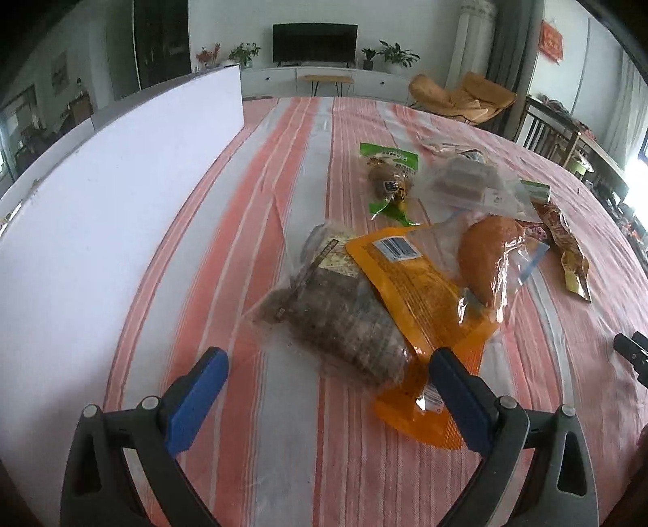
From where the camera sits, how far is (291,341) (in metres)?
0.130

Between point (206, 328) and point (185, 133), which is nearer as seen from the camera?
point (206, 328)

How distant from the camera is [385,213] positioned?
192 millimetres

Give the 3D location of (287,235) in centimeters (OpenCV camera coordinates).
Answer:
(-2.8, -3.0, 17.3)

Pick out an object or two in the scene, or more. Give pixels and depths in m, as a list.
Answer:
- orange foil pouch [420,291]: 0.131 m
- tabletop [308,446]: 0.098 m

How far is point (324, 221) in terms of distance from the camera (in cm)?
18.2

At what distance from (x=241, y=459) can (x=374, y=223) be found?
0.175 meters

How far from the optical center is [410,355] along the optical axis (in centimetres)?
11.2

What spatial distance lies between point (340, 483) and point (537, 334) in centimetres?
16.1

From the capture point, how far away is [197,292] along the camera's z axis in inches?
5.70

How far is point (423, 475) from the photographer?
0.286 ft

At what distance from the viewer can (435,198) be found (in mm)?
212

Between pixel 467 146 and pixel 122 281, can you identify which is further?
pixel 467 146

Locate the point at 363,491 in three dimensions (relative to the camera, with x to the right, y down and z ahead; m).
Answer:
(0.017, 0.100, 0.084)

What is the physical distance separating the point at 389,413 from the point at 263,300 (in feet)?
0.300

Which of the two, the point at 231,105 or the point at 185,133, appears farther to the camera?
the point at 231,105

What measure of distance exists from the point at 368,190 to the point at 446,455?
207 mm

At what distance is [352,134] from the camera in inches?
11.63
